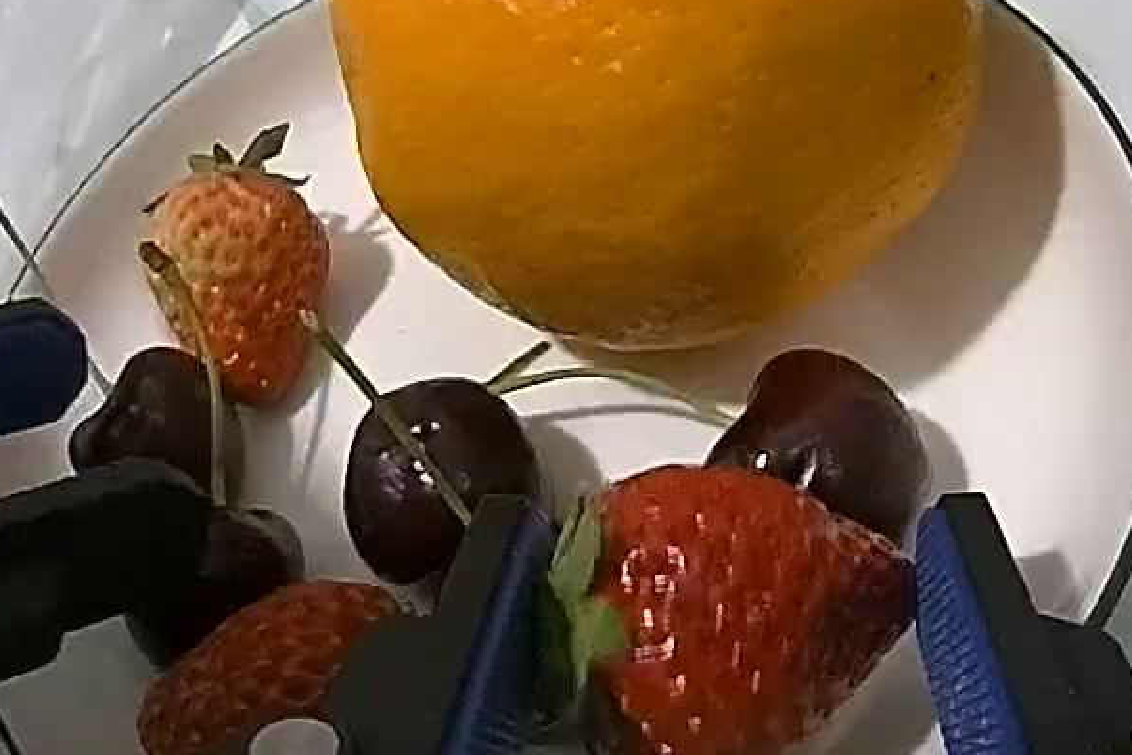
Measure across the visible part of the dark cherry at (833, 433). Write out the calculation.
Actual size ≈ 2.4 cm
Endpoints: (750, 398), (927, 472)
Size in the image = √((927 − 750)² + (472 − 398)²) = 192 px
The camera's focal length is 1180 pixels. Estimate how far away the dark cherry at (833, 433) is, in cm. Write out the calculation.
Distance = focal length × actual size / size in the image = 1180 × 2.4 / 192 = 14.8 cm
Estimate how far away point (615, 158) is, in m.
0.130
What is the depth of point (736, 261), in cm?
14.0
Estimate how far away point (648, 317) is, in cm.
14.7
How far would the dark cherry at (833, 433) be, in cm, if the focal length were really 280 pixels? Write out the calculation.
Distance = focal length × actual size / size in the image = 280 × 2.4 / 192 = 3.5 cm
